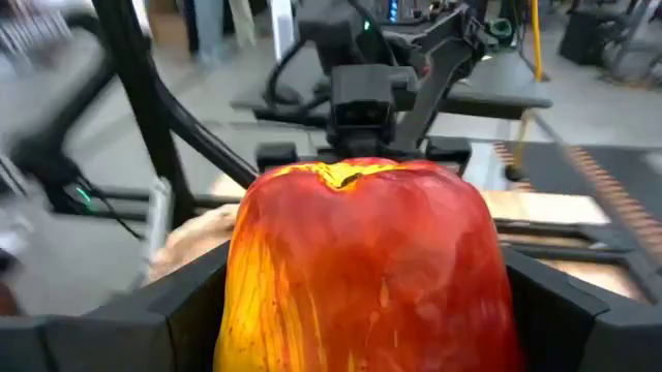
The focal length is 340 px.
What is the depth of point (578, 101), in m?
3.29
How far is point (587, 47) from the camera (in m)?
4.03
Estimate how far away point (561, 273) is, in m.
0.07
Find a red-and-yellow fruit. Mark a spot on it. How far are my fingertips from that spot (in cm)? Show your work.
Where the fingertips would meet: pixel (362, 245), depth: about 10.9 cm
Red-and-yellow fruit: pixel (361, 257), depth: about 6.1 cm
Ahead = object depth - fingertip depth = 6.1 - 10.9 = -4.8 cm
Right of the fingertips: about -0.5 cm
Down from the fingertips: about -0.6 cm
Straight-line distance = sqrt(ahead^2 + right^2 + down^2) = sqrt((-4.8)^2 + (-0.5)^2 + (-0.6)^2) = 4.9 cm
